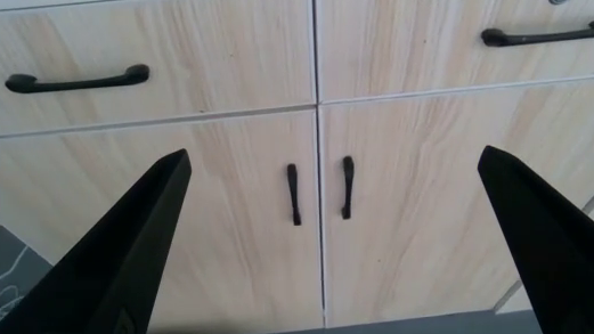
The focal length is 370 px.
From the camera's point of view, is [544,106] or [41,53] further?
[544,106]

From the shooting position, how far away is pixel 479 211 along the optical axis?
649 millimetres

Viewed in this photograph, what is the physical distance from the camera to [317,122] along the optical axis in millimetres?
441

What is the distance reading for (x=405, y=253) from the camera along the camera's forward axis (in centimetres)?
73.2

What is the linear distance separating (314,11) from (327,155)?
0.638ft

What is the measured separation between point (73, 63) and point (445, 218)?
1.927ft

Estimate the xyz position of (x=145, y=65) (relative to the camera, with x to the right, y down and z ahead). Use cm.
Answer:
(-14.3, -9.6, 36.0)

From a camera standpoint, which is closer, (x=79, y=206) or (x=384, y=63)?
(x=384, y=63)

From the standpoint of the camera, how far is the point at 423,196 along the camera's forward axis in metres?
0.59

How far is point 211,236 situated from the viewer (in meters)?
0.61

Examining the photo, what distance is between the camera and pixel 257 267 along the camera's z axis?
2.325ft

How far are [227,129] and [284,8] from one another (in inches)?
6.05

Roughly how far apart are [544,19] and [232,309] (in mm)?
809

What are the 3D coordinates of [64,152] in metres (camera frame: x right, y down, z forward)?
(-0.266, -0.017, 0.434)

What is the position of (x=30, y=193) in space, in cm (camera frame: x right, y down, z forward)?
(-34.2, 3.4, 48.6)

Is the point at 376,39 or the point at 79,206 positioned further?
the point at 79,206

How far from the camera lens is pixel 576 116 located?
0.49 meters

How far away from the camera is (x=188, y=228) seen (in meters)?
0.58

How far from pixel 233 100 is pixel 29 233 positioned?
39.6 centimetres

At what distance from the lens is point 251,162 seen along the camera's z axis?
0.48m

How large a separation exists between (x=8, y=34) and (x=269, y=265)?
52.4cm

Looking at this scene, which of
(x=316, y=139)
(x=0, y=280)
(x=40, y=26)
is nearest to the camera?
(x=40, y=26)

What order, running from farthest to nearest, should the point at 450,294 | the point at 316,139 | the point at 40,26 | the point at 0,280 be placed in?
the point at 0,280 → the point at 450,294 → the point at 316,139 → the point at 40,26
